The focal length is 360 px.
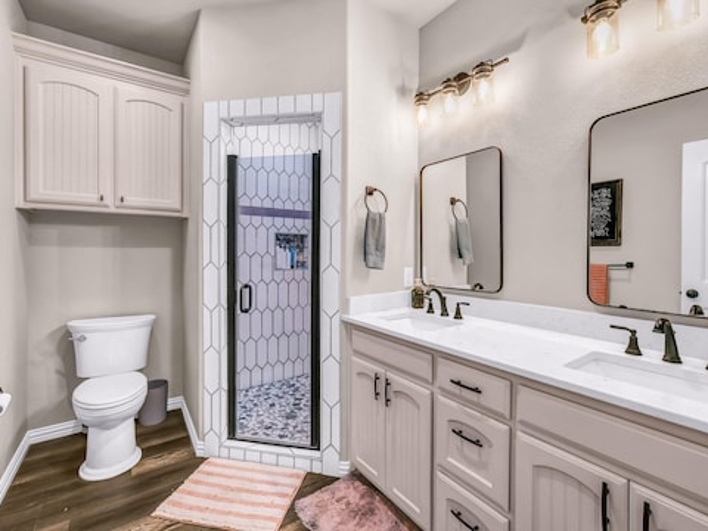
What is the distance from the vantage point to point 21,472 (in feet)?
6.78

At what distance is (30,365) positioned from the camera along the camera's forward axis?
238 cm

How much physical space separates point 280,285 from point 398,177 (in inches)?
54.5

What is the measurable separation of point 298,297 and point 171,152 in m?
1.42

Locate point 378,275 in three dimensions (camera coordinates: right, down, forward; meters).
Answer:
(0.15, 0.06, 2.18)

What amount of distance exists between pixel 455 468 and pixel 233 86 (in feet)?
7.51

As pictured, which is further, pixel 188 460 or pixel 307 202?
pixel 307 202

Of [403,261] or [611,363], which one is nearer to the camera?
[611,363]

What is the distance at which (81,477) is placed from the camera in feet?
6.63

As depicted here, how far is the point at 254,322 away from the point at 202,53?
188 centimetres

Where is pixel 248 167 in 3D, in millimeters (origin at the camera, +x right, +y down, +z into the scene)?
(-753, -705, 2609)

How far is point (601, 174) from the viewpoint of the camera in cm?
149

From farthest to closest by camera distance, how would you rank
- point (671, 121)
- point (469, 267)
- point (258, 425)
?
point (258, 425) > point (469, 267) > point (671, 121)

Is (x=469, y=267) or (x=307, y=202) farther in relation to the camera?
(x=307, y=202)

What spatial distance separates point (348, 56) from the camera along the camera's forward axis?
201 centimetres

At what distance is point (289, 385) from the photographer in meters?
3.04

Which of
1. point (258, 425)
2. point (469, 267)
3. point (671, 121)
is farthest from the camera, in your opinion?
point (258, 425)

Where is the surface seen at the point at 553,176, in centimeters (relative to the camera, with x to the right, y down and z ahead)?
(92, -41, 167)

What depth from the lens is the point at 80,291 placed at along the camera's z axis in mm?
2500

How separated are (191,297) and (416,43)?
2224mm

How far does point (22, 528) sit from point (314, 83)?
2.61 metres

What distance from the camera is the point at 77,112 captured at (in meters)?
2.20

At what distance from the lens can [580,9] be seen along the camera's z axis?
5.08ft
